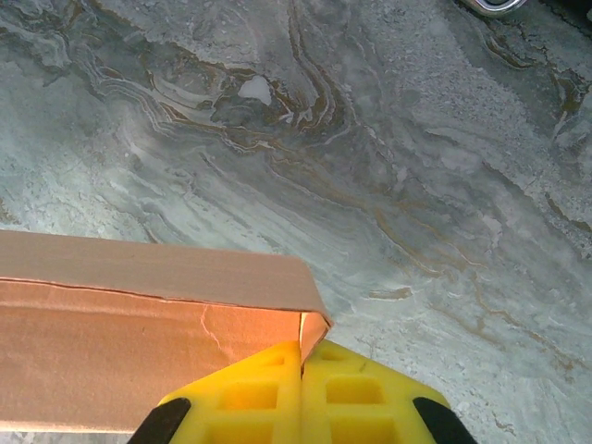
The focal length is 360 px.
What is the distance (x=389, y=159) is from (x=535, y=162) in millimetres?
90

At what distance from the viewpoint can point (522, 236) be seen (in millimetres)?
211

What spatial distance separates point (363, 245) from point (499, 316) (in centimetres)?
8.6

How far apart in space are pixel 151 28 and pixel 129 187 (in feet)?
0.36

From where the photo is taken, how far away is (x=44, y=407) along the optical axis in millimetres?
100

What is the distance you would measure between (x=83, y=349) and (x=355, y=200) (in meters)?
0.15

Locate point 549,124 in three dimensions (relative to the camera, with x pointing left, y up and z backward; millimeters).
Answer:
(-158, 61, -224)

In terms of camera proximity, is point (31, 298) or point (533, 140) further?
point (533, 140)

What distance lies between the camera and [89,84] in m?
0.23

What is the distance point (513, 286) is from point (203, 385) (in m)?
0.20

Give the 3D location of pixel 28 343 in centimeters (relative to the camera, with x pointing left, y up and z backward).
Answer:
(7.6, -3.4, -10.1)

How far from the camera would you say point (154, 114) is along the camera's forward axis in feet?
0.74

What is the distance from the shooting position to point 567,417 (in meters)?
0.19

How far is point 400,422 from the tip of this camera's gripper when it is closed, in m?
0.04

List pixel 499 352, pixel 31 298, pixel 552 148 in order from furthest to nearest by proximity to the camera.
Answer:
pixel 552 148 > pixel 499 352 > pixel 31 298

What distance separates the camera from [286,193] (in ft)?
0.71

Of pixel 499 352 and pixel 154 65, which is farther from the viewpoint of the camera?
pixel 154 65

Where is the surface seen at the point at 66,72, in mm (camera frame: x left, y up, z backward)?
(149, 96, -230)

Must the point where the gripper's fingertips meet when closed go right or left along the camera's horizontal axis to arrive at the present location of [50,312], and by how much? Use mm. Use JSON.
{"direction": "left", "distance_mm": 72}

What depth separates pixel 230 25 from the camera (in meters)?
0.24

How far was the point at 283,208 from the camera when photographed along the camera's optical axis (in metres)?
0.21

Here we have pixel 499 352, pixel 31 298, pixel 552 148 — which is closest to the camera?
pixel 31 298

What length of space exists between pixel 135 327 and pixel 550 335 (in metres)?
0.21

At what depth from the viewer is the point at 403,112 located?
225 mm

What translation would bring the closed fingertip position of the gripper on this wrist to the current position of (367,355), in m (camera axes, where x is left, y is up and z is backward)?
(-0.038, -0.038, -0.105)

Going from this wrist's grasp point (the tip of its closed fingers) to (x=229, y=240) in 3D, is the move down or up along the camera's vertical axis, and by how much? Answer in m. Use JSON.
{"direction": "up", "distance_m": 0.025}

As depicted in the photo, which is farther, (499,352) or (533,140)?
(533,140)
